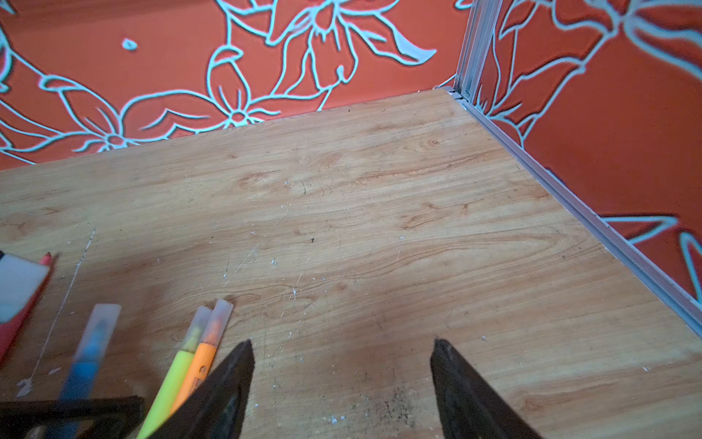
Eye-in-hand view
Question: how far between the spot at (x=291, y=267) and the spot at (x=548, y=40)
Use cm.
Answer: 44.8 centimeters.

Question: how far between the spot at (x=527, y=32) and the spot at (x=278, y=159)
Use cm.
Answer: 41.8 centimeters.

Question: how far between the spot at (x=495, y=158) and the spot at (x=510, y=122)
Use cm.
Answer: 15.1 centimeters.

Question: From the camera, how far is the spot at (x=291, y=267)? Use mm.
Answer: 258 millimeters.

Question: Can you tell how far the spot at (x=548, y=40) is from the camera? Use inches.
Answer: 13.4 inches.

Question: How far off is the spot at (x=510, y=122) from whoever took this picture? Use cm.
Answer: 43.1 centimeters.

